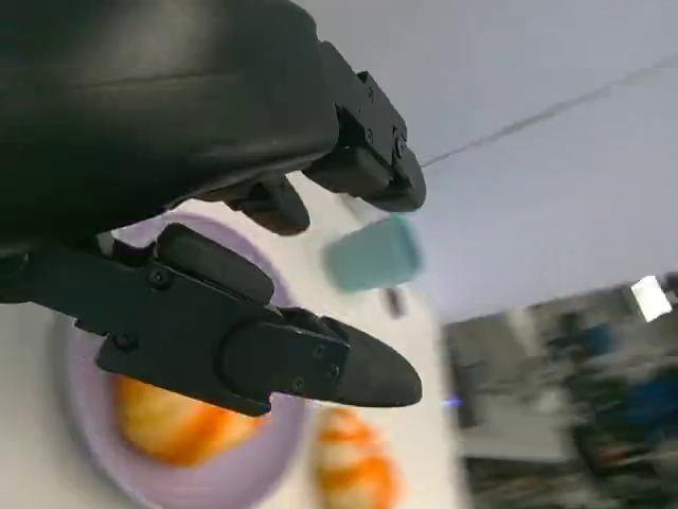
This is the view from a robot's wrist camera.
1. Work out how far point (404, 439) is from the camera's viewpoint. I need it in inches.
About 18.6 in
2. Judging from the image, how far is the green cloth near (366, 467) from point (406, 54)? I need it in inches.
No green cloth in view
3. At which pixel can you see any bread, and how far away, in inches?
(171, 425), 9.1 in
4. For the log: distance between point (598, 89) and point (428, 318)? I need it in inches.
About 15.9 in
5. Can you tell how far the plate near (248, 475) is from the camera? I need it in inches.
About 11.0 in
